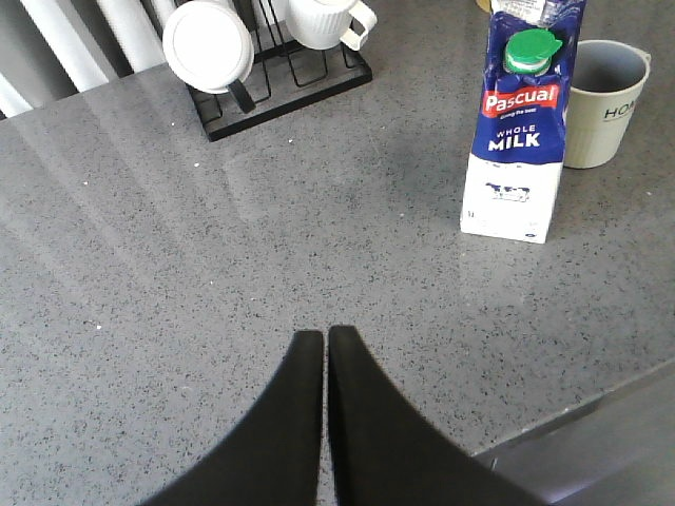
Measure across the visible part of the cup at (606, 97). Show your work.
Physical size ≈ 11.8 cm
Endpoints: (595, 166), (616, 41)
Size in the image = √((616 − 595)² + (166 − 41)²) = 127 px
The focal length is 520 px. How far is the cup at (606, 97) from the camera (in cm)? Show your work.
Distance = focal length × physical size ÷ size in the image = 520 × 11.8 ÷ 127 = 48.3 cm
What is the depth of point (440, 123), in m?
0.607
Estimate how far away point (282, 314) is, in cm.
48.1
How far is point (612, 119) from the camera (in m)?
0.472
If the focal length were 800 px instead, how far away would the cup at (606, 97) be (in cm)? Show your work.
Distance = focal length × physical size ÷ size in the image = 800 × 11.8 ÷ 127 = 74.3 cm
